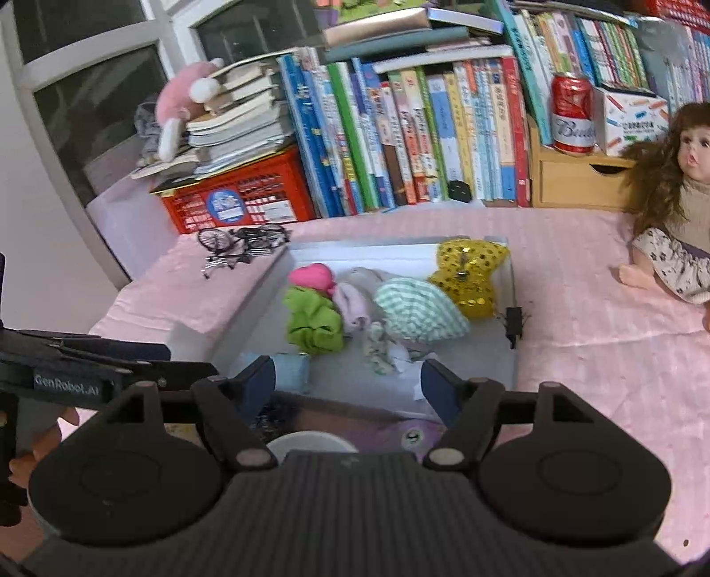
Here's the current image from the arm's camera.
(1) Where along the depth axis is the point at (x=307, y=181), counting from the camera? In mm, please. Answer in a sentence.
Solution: I'd say 539 mm.
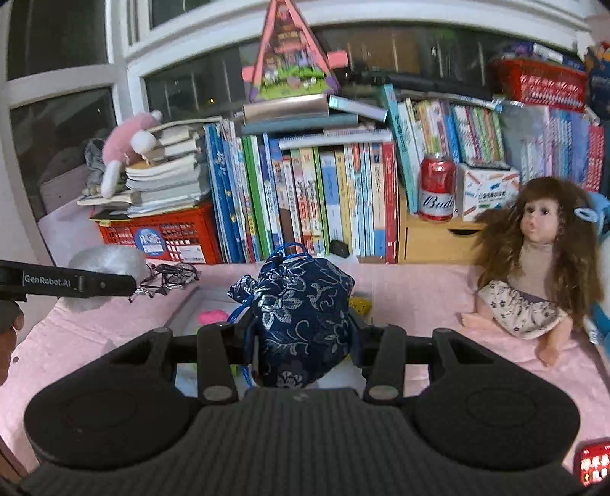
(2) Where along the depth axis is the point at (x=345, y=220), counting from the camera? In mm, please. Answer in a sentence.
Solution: I'd say 552 mm.
